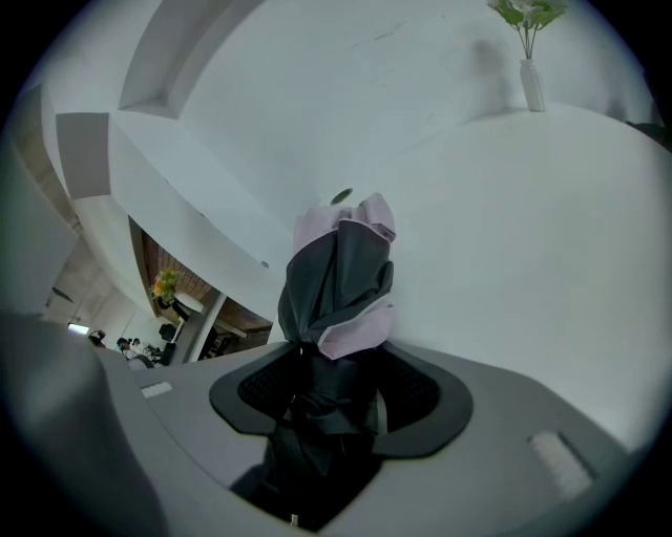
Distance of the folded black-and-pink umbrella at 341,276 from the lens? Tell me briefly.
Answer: The depth is 7.3 cm.
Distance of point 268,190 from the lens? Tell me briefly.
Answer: The depth is 47.1 cm.
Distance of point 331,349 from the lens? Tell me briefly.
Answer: The depth is 6.7 cm.
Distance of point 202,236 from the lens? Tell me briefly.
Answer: The depth is 39.1 cm.
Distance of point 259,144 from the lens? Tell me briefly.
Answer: The depth is 36.0 cm.
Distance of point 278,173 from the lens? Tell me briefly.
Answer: The depth is 42.8 cm.
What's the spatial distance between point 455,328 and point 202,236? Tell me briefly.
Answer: Estimated: 59.2 cm.
